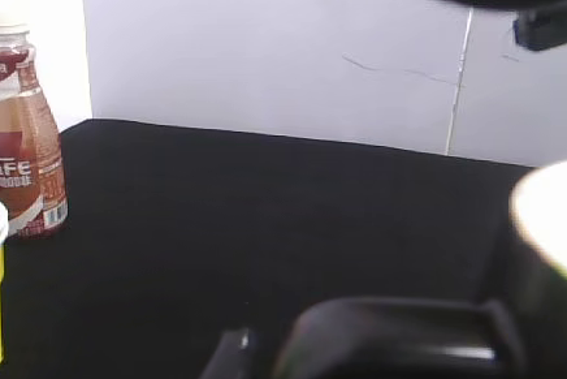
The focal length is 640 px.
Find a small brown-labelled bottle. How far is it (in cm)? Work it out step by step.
Location: (17, 150)
Opposite edges: (1, 9), (27, 236)
Apparent size = √((27 − 1)² + (236 − 9)²) = 228 px
Physical size ≈ 15.3 cm
Distance from the camera = focal length × physical size ÷ apparent size = 640 × 15.3 ÷ 228 = 42.9 cm
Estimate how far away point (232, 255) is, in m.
0.448
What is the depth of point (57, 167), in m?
0.467
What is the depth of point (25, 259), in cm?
43.2
